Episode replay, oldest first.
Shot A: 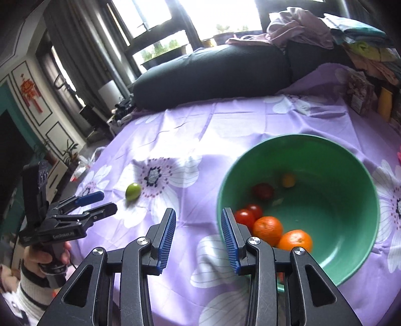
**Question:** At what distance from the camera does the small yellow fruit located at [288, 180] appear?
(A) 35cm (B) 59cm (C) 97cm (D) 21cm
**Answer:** (D) 21cm

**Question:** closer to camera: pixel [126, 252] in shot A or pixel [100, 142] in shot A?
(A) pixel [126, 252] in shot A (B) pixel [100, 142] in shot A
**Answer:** (A) pixel [126, 252] in shot A

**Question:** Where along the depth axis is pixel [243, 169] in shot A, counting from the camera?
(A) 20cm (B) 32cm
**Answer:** (A) 20cm

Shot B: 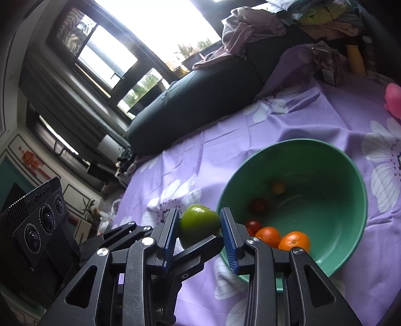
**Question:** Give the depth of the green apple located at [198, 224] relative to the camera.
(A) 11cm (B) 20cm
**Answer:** (A) 11cm

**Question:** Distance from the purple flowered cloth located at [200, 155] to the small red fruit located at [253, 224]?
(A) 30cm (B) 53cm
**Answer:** (A) 30cm

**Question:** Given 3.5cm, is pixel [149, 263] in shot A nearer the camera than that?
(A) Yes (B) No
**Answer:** (B) No

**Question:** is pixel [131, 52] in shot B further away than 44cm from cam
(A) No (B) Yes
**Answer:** (B) Yes

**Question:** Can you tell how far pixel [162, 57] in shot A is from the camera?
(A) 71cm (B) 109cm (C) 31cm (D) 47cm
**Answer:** (B) 109cm

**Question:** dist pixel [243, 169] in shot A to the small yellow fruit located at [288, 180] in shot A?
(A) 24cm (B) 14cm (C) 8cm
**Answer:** (C) 8cm

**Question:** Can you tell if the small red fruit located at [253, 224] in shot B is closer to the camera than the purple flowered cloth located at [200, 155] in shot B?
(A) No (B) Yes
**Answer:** (B) Yes

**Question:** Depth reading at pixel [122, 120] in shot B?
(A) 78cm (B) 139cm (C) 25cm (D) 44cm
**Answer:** (B) 139cm

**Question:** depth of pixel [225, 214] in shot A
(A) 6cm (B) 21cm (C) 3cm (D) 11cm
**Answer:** (D) 11cm

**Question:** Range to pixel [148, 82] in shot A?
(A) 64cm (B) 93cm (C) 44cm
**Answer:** (A) 64cm

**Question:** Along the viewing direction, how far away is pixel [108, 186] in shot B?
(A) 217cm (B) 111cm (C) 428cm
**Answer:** (A) 217cm

